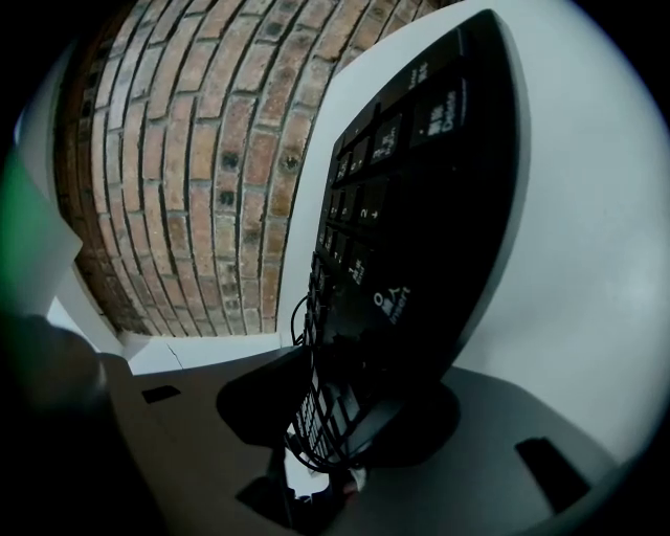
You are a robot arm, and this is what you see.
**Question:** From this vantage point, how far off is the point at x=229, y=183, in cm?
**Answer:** 23.9 centimetres

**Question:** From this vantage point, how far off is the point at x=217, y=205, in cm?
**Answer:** 25.1 centimetres

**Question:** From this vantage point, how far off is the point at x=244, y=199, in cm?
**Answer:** 26.7 centimetres

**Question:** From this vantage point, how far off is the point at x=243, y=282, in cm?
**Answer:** 37.2 centimetres

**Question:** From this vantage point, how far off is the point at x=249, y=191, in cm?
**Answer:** 26.3 centimetres

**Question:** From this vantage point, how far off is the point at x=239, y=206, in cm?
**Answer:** 27.1 centimetres

